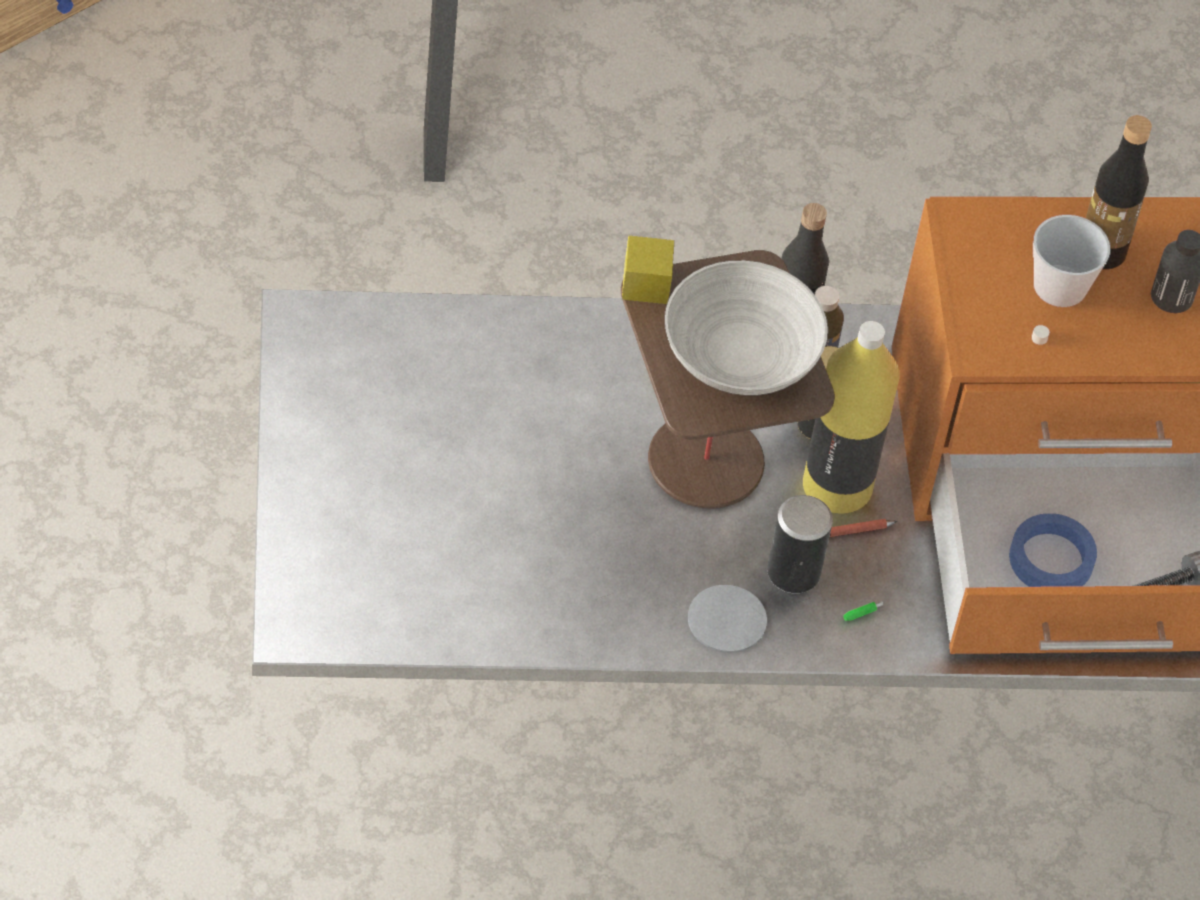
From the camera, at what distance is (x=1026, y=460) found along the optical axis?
4.816 meters

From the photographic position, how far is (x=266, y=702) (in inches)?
220.34

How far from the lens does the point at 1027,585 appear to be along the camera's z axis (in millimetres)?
4722

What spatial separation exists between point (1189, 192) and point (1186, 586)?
72.43 inches

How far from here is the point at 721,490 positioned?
4779 mm

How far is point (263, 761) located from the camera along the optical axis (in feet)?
18.169

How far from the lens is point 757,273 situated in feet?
15.184

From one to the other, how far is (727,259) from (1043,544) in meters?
0.528

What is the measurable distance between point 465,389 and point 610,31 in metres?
1.698

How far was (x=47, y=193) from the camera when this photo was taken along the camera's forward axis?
6120 millimetres

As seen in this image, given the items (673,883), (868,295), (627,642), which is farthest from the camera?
(868,295)

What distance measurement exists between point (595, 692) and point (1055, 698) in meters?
0.681

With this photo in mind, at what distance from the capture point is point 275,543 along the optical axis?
4688 millimetres

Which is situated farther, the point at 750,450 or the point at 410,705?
the point at 410,705

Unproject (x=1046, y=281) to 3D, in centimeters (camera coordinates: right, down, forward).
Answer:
(52.9, -20.0, 458.8)

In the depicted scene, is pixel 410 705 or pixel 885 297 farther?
pixel 885 297

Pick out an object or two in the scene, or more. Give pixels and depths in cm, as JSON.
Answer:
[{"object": "coaster", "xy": [727, 618], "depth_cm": 467.2}, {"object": "cap", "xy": [1040, 335], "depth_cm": 457.7}]

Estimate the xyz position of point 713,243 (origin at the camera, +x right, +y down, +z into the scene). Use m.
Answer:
(0.181, -0.329, 6.169)
